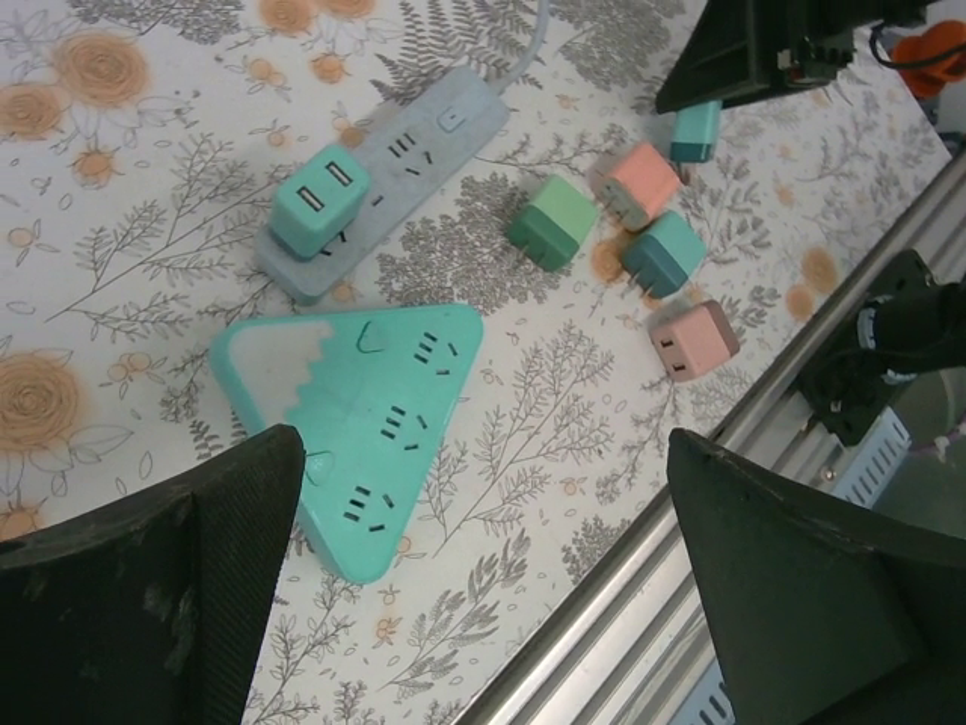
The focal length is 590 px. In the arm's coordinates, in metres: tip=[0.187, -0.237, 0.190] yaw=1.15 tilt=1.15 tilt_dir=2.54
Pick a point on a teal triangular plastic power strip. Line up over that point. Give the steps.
Teal triangular plastic power strip: pixel (369, 431)
Spot straight below the gripper: (370, 471)
Offset right in the picture ≈ -0.002 m
Offset up in the picture ≈ 0.019 m
Picture right, in the arm's axes = (cos(yaw), sin(yaw)) = (cos(1.15), sin(1.15)) = (0.408, 0.913)
Picture up, in the arm's axes = (-sin(yaw), cos(yaw)) = (-0.913, 0.408)
Move = offset right * picture right + offset up * picture up = -0.002 * (0.408, 0.913) + 0.019 * (-0.913, 0.408) = (-0.018, 0.006) m
New position = tip + move = (0.187, -0.237) + (-0.018, 0.006) = (0.169, -0.231) m
Length of the move = sqrt((-0.018)^2 + 0.006^2) = 0.019 m
Lined up already (within 0.02 m)? 0.019 < 0.02, so yes
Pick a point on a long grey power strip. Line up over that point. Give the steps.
Long grey power strip: pixel (430, 135)
Spot straight below the gripper: (370, 471)
Offset right in the picture ≈ 0.024 m
Offset up in the picture ≈ 0.188 m
Picture right, in the arm's axes = (cos(yaw), sin(yaw)) = (cos(1.15), sin(1.15)) = (0.408, 0.913)
Picture up, in the arm's axes = (-sin(yaw), cos(yaw)) = (-0.913, 0.408)
Move = offset right * picture right + offset up * picture up = 0.024 * (0.408, 0.913) + 0.188 * (-0.913, 0.408) = (-0.162, 0.099) m
New position = tip + move = (0.187, -0.237) + (-0.162, 0.099) = (0.025, -0.138) m
Length of the move = sqrt((-0.162)^2 + 0.099^2) = 0.190 m
Lined up already (within 0.02 m)? 0.190 >= 0.02, so no
